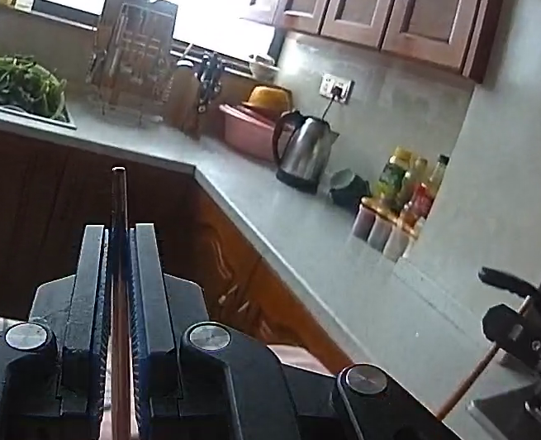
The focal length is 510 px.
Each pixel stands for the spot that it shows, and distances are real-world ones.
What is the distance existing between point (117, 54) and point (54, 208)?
0.584 metres

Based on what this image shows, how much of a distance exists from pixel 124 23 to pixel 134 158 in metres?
0.526

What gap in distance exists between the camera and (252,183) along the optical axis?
1483 millimetres

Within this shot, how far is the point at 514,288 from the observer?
0.699 metres

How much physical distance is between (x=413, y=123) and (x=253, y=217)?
638mm

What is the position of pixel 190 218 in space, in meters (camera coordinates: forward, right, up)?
(1.410, -0.222, 0.004)

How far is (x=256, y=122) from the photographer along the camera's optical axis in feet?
5.815

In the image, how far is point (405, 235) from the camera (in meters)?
1.236

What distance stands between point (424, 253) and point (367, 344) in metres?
0.391

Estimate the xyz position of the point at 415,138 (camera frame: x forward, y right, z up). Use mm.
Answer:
(1500, 449, 222)

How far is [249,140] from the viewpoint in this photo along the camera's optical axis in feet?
5.877

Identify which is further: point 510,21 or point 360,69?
point 360,69

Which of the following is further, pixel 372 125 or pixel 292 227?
pixel 372 125

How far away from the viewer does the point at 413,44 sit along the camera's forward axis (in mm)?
1159

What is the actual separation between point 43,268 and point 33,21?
2.879 ft

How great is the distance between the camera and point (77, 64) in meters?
1.663

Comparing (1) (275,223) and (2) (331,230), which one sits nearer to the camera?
(1) (275,223)

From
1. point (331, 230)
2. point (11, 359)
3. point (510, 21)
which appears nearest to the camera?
point (11, 359)

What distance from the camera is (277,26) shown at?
1704 mm

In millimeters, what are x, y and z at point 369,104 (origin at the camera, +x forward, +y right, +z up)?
(1702, 350, 373)

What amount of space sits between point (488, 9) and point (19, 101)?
126.1 centimetres

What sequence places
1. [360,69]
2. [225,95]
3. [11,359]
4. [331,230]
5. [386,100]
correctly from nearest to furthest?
[11,359], [331,230], [386,100], [360,69], [225,95]

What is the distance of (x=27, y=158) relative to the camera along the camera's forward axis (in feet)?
3.997
